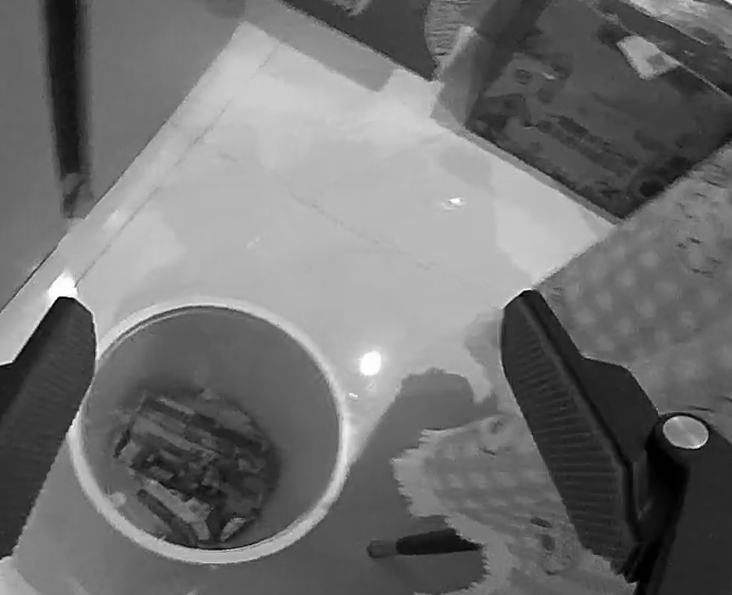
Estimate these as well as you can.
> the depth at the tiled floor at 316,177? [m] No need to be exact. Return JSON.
{"answer_m": 1.01}
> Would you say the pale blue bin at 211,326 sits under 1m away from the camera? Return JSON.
{"answer": true}
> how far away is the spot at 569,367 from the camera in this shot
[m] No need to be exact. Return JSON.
{"answer_m": 0.10}
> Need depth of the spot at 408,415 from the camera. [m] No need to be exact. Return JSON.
{"answer_m": 0.89}
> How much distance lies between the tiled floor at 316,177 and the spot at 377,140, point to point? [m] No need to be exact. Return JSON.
{"answer_m": 0.14}
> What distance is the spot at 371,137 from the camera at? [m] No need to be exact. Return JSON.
{"answer_m": 1.07}
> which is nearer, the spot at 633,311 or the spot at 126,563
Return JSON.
{"answer": "spot at 633,311"}
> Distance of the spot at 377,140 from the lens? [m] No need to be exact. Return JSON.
{"answer_m": 1.08}
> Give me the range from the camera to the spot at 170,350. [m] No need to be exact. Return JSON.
{"answer_m": 0.67}
